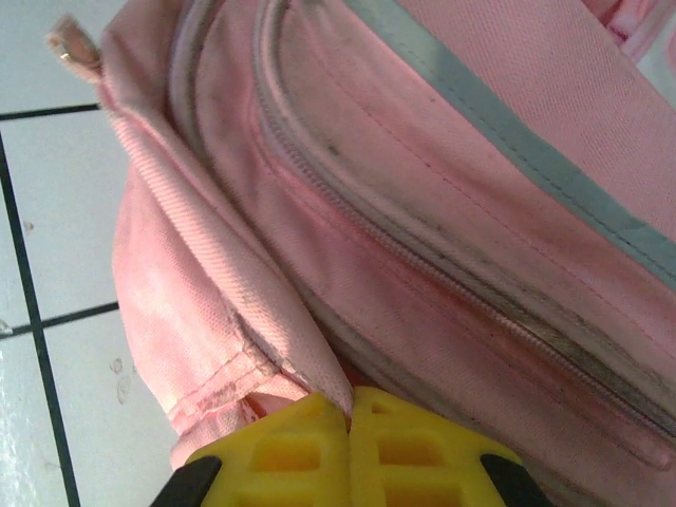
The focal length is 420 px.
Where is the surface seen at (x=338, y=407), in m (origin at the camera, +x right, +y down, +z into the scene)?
(0.000, 0.029, 0.080)

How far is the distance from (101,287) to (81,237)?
0.026m

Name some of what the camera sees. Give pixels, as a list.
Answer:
- zip (444, 275)

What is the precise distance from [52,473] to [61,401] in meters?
0.028

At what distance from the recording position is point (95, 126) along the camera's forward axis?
20.3 cm

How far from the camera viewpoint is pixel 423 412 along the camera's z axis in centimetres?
7.7

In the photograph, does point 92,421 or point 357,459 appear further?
point 92,421

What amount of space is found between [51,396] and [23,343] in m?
0.025

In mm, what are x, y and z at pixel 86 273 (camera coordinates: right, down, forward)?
(-115, 7, 189)

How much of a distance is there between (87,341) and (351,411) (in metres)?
0.156

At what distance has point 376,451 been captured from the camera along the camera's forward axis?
0.215 ft

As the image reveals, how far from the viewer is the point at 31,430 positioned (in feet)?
0.564

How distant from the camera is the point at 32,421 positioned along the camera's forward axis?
0.566ft

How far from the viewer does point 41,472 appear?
170mm

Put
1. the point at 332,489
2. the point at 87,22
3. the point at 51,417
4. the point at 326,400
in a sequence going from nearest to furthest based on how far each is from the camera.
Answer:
the point at 332,489 → the point at 326,400 → the point at 51,417 → the point at 87,22

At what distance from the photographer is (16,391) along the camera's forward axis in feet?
0.567

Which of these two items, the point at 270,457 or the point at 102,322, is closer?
the point at 270,457

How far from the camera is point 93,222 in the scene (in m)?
0.194
